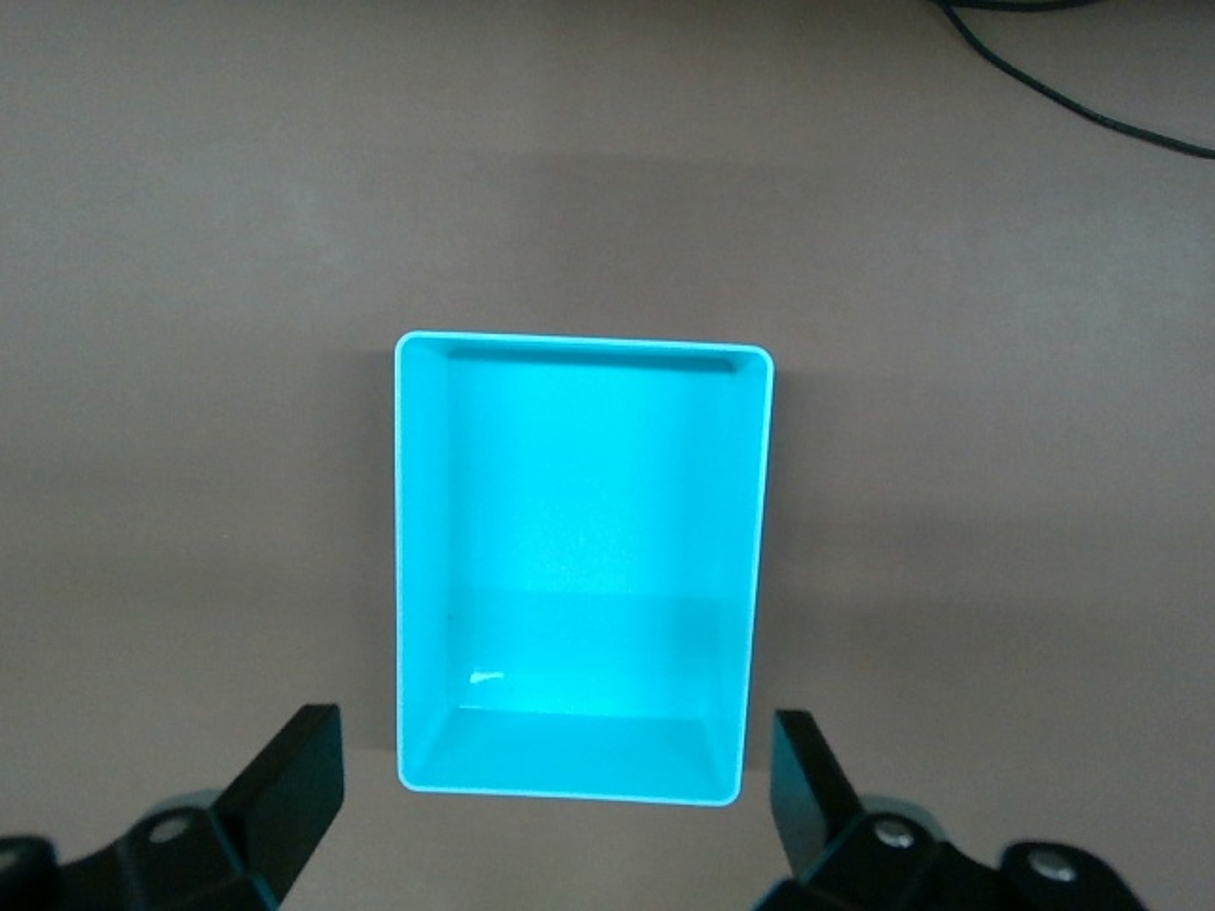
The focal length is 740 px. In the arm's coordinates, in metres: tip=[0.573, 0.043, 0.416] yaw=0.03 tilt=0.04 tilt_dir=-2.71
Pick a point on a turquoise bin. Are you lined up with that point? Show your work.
Turquoise bin: pixel (579, 475)
Going straight down, the gripper lands at: (611, 468)
Error right in the image ≈ -0.024 m
Error up in the image ≈ -0.005 m
Image right, in the arm's axes = (cos(yaw), sin(yaw)) = (cos(0.03), sin(0.03)) = (1.000, 0.030)
Image up, in the arm's axes = (-sin(yaw), cos(yaw)) = (-0.030, 1.000)
Move = error right · image right + error up · image up = -0.024 · (1.000, 0.030) + (-0.005) · (-0.030, 1.000) = (-0.024, -0.006) m
New position = tip + move = (0.573, 0.043) + (-0.024, -0.006) = (0.549, 0.037) m
Distance to move = √((-0.024)² + (-0.006)²) = 0.025 m
Lined up (within 0.02 m)? 0.025 ≥ 0.02, so no
